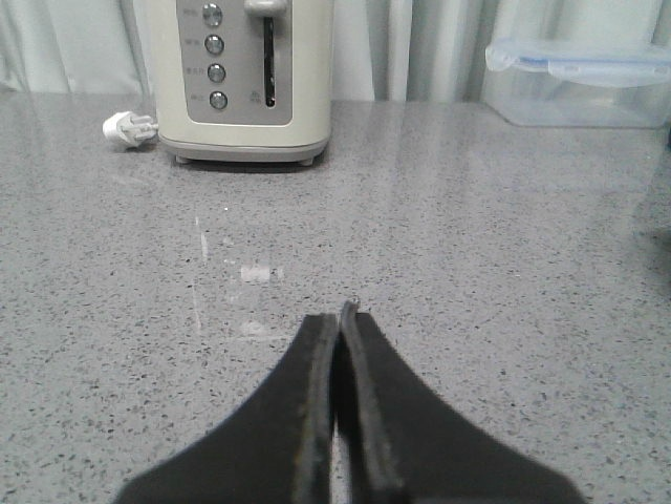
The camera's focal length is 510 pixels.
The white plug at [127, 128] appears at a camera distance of 45.8cm.
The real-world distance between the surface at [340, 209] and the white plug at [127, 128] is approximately 21.3cm.
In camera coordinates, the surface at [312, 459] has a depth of 6.5cm.
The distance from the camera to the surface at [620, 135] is 57.6cm.
